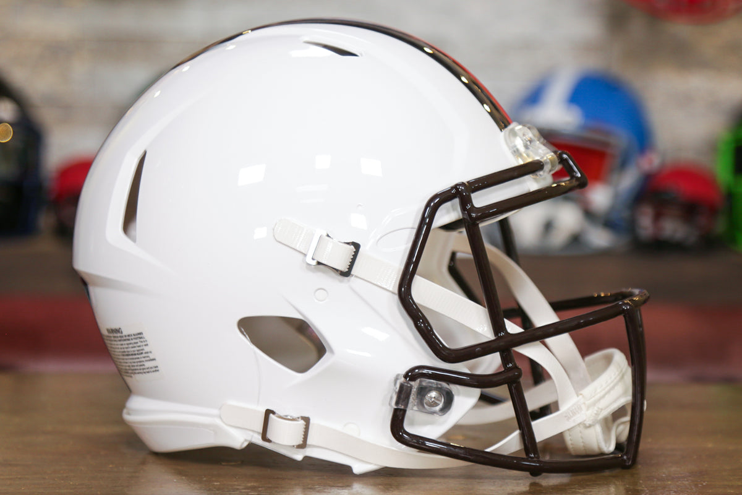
1. The chin strap clip at (285, 430) — real length?
It comes to about 2.7 centimetres.
2. How wide does the blue helmet in background at (597, 151) measure?
Approximately 23.9 centimetres.
3. What's the actual width across the white football helmet at (341, 264)?
I'd put it at 25.1 centimetres.
4. width of the chin strap buckle at (318, 245)?
The chin strap buckle at (318, 245): about 2.0 centimetres.
5. At what distance from the camera does the white football helmet at (341, 264) appear?
Somewhere near 59.4 centimetres.
6. What gripper opening do I need for the red helmet in background at (679, 206)?
11.1 centimetres, roughly.
7. Can u tell how long the chin strap buckle at (318, 245) is
It measures roughly 5.0 centimetres.
